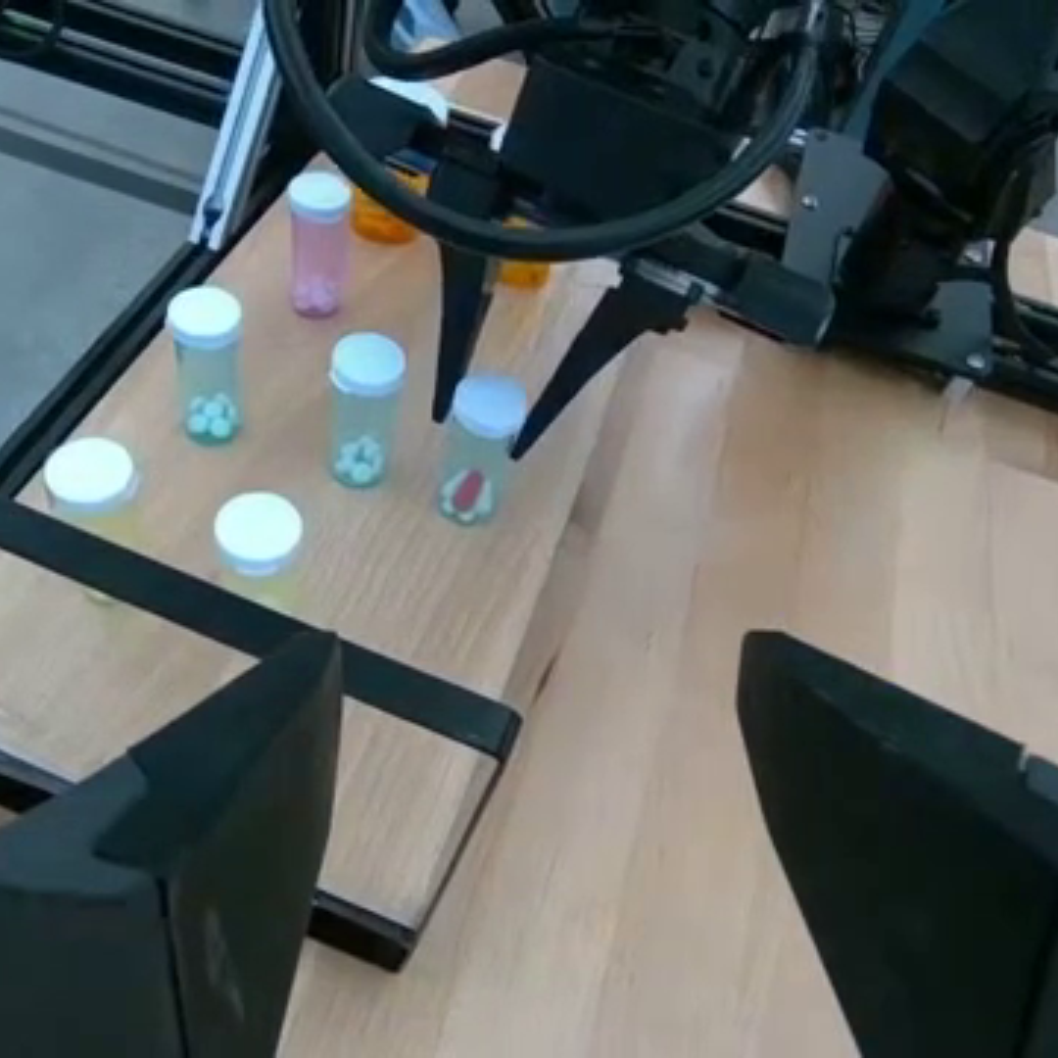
**Question:** So if the white cap seen at (257, 524) were to go to where the small pink medicine bottle seen at (315, 192) is, what's that move in the camera's left/right, up/down and forward/back? Report lengths in centimeters. Use signs: + is right and down and forward.
**Answer:** (0.3, -13.9, 10.5)

**Question:** Given a maximum jaw aperture of 1 cm, is the white cap seen at (257, 524) too wide to be grasped between the jaws? Return a boolean.
**Answer:** true

